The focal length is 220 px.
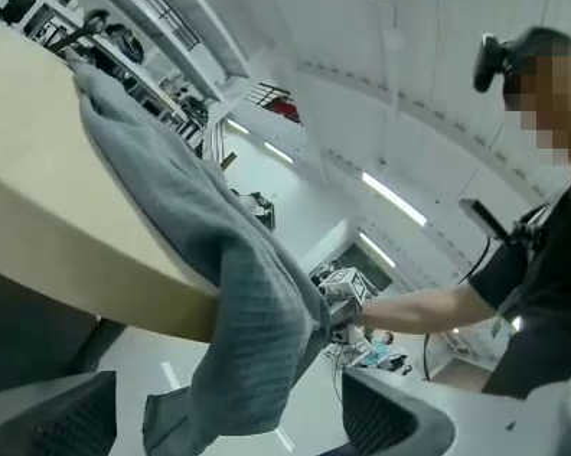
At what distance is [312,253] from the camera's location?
217.94 inches

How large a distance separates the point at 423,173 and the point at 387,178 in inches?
34.09

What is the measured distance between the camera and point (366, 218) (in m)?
5.85

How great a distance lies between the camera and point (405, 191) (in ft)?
11.76

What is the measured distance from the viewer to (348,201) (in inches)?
216.86

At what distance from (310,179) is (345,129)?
229.2cm

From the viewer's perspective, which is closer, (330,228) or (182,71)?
(182,71)

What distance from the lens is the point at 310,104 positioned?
366.6cm

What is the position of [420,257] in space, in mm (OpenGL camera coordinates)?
(3056, -563, -4725)

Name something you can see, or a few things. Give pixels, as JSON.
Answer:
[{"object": "hanging hem", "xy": [242, 323]}]

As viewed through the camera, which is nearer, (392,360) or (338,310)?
(338,310)

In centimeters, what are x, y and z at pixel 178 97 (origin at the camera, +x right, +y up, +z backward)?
(-106.9, 146.4, -205.1)

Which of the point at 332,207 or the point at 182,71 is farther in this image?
the point at 332,207

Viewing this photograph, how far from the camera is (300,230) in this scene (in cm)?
554.0

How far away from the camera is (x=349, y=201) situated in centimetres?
550.0

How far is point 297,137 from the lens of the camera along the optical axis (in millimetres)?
5558

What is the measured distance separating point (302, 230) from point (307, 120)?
2553 millimetres

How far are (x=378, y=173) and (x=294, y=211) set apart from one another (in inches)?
93.51
